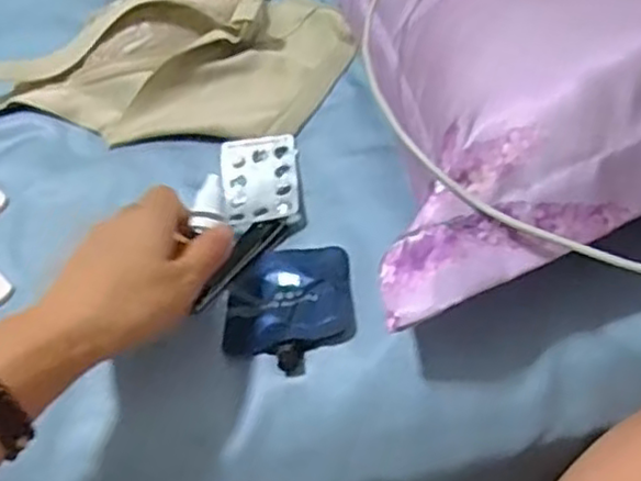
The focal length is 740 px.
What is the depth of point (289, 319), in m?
0.42
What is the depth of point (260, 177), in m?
0.48
